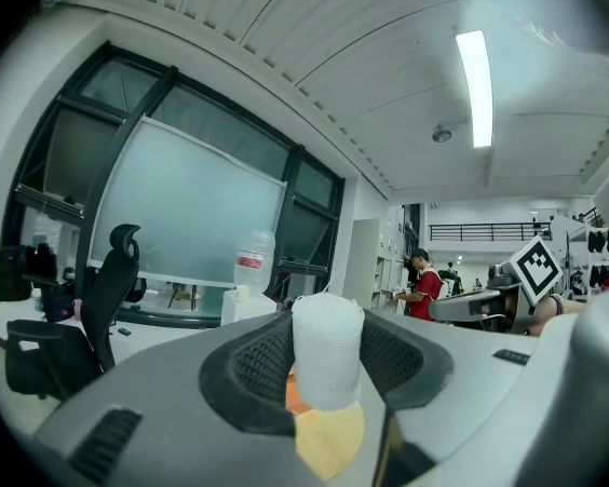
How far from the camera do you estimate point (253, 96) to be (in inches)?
47.79

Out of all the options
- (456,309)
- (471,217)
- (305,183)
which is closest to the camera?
(456,309)

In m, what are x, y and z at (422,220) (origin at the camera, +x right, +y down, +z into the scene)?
(5.309, -0.987, 6.204)

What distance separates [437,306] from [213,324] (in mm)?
1740

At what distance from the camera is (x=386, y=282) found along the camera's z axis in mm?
1918

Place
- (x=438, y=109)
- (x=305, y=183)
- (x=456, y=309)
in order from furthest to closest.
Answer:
(x=305, y=183) → (x=438, y=109) → (x=456, y=309)

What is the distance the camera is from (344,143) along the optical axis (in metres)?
1.893

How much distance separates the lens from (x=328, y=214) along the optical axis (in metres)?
2.215

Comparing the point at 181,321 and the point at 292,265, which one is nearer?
the point at 181,321

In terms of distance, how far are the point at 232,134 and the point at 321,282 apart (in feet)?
6.972

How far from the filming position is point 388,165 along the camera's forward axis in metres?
2.219

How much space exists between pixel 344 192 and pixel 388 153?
870 millimetres

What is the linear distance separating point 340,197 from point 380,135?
1046 mm

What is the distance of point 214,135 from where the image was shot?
131.6 cm

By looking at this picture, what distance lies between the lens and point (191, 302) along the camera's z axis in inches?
53.12

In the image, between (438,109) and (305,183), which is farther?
(305,183)

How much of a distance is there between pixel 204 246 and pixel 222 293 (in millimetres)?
531

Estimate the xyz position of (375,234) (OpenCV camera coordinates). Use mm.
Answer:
(861, -101, 1871)

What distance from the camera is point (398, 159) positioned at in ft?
6.555

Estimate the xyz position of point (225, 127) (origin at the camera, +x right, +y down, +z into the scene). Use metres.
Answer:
(-0.833, -1.155, 1.368)

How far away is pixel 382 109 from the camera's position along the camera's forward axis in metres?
1.311

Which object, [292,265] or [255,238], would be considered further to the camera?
[292,265]

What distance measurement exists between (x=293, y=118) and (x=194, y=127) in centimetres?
97.9
